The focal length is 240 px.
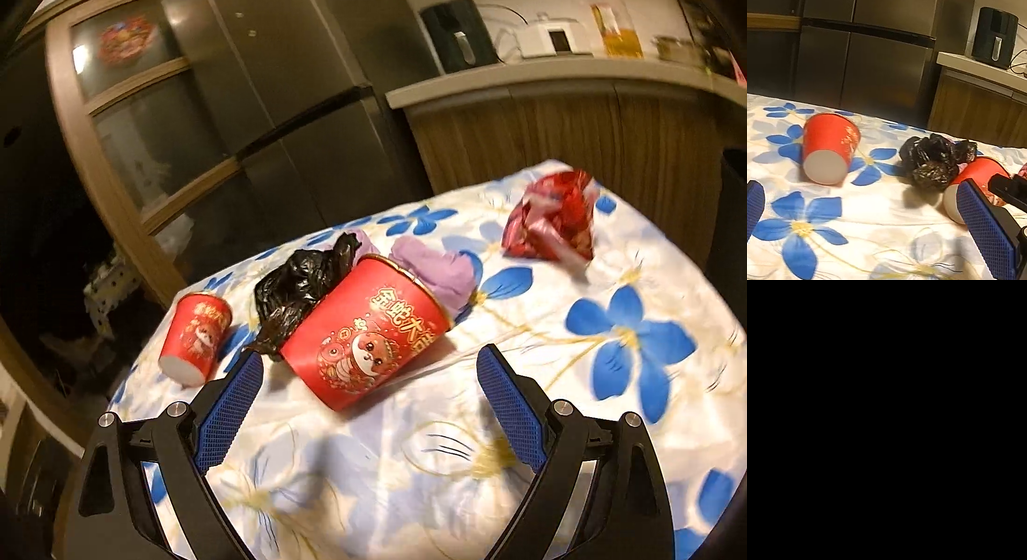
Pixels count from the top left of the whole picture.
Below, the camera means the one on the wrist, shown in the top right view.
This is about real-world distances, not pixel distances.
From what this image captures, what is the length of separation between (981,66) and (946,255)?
32.14 inches

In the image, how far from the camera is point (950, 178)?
292mm

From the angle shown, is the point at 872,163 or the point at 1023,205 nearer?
the point at 1023,205

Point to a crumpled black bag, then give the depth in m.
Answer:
[933, 162], 0.305 m

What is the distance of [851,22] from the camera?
0.937 m

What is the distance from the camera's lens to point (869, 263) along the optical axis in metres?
0.188

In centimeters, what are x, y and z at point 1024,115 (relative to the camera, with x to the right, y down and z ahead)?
(55.0, -8.5, 83.6)

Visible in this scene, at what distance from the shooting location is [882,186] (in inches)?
11.79

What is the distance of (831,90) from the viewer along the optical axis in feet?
3.613

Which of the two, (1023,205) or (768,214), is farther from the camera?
(768,214)

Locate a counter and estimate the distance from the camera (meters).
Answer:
(1015, 79), 0.806 meters

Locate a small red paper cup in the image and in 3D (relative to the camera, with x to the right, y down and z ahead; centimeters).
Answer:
(828, 152), at (-6.2, 1.4, 25.3)

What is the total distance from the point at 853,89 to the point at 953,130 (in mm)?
473

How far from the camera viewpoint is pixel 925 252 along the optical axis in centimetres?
21.5

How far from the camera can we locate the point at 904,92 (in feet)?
3.045

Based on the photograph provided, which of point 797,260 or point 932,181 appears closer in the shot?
point 797,260

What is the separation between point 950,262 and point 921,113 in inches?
32.65

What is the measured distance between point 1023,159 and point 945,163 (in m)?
0.336

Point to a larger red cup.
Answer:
(971, 175)

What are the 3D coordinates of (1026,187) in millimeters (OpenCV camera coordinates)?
(96, 33, 142)

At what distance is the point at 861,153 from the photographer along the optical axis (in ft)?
1.189
